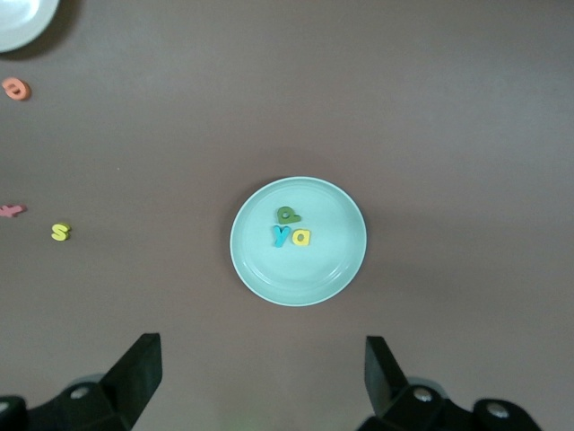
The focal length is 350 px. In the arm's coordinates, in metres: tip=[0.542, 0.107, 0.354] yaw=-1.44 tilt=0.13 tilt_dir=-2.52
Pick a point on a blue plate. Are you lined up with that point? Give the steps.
Blue plate: at (296, 274)
Going straight down, the gripper lands at: (264, 203)
Offset right in the picture ≈ 0.046 m
Offset up in the picture ≈ -0.113 m
Picture right, in the arm's axes = (cos(yaw), sin(yaw)) = (cos(-1.44), sin(-1.44)) = (0.130, -0.991)
Picture up, in the arm's axes = (-sin(yaw), cos(yaw)) = (0.991, 0.130)
Move = offset right · picture right + offset up · picture up = 0.046 · (0.130, -0.991) + (-0.113) · (0.991, 0.130) = (-0.106, -0.060) m
Goal = tip + move = (0.542, 0.107) + (-0.106, -0.060) = (0.436, 0.047) m
Distance to move = √((-0.106)² + (-0.060)²) = 0.122 m
Lined up (within 0.02 m)? 0.122 ≥ 0.02, so no
